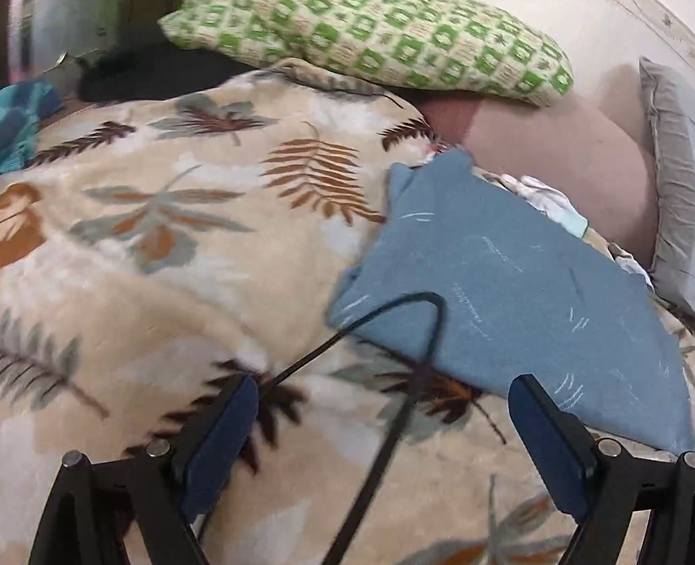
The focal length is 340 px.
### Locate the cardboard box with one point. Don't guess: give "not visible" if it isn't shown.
not visible

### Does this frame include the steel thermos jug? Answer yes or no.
No.

### Give the depth of the spot at (279, 208) relative to the camera. Use centimeters. A rough figure will do. Number only.
30

### depth from camera for the leaf-print blanket @ (134, 259)
Use centimeters. A rough figure will do. Number only. Don't guess: give "not visible" if it isn't shown.
22

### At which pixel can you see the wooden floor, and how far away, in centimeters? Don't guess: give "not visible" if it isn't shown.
not visible

### Where in the image do you see the pink pillow, and how far from the camera (in centimeters)? Don't guess: give "not visible" if it isn't shown.
(559, 154), 47 cm

